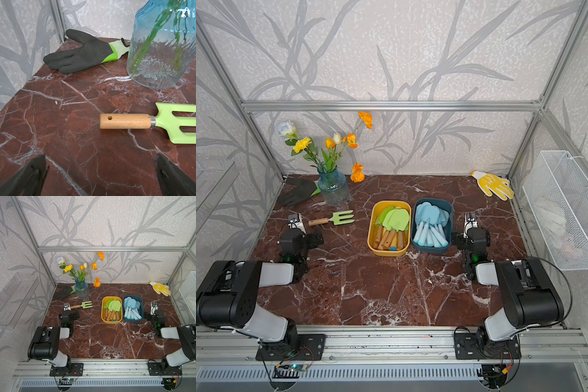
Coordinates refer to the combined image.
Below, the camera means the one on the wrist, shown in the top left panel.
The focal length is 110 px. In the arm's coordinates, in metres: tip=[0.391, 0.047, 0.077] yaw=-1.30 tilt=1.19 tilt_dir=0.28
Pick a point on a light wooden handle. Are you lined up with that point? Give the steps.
Light wooden handle: pixel (128, 121)
Going straight down, the gripper lands at: (101, 174)
Offset right in the image ≈ 0.043 m
Offset up in the image ≈ 0.060 m
Image right, in the arm's axes = (cos(yaw), sin(yaw)) = (cos(-1.30), sin(-1.30)) = (0.267, -0.964)
Image up, in the arm's axes = (-sin(yaw), cos(yaw)) = (0.964, 0.267)
Move = offset right × image right + offset up × image up = 0.043 × (0.267, -0.964) + 0.060 × (0.964, 0.267) = (0.069, -0.025) m
Goal = tip + move = (0.391, 0.047) + (0.069, -0.025) = (0.460, 0.022) m
Length of the move = √(0.069² + (-0.025)²) = 0.073 m
Lined up (within 0.02 m)? 0.073 ≥ 0.02, so no
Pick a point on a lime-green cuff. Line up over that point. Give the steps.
Lime-green cuff: pixel (111, 57)
Going straight down, the gripper lands at: (101, 174)
Offset right in the image ≈ 0.031 m
Offset up in the image ≈ 0.246 m
Image right, in the arm's axes = (cos(yaw), sin(yaw)) = (cos(-1.30), sin(-1.30)) = (0.267, -0.964)
Image up, in the arm's axes = (-sin(yaw), cos(yaw)) = (0.964, 0.267)
Move = offset right × image right + offset up × image up = 0.031 × (0.267, -0.964) + 0.246 × (0.964, 0.267) = (0.245, 0.036) m
Goal = tip + move = (0.391, 0.047) + (0.245, 0.036) = (0.636, 0.083) m
Length of the move = √(0.245² + 0.036²) = 0.248 m
Lined up before the move (within 0.02 m)? 0.248 ≥ 0.02, so no
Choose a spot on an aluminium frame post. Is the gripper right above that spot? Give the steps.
Aluminium frame post: pixel (57, 18)
Going straight down, the gripper lands at: (101, 174)
Offset right in the image ≈ -0.147 m
Offset up in the image ≈ 0.417 m
Image right, in the arm's axes = (cos(yaw), sin(yaw)) = (cos(-1.30), sin(-1.30)) = (0.267, -0.964)
Image up, in the arm's axes = (-sin(yaw), cos(yaw)) = (0.964, 0.267)
Move = offset right × image right + offset up × image up = -0.147 × (0.267, -0.964) + 0.417 × (0.964, 0.267) = (0.363, 0.253) m
Goal = tip + move = (0.391, 0.047) + (0.363, 0.253) = (0.754, 0.300) m
Length of the move = √(0.363² + 0.253²) = 0.442 m
Lined up (within 0.02 m)? 0.442 ≥ 0.02, so no
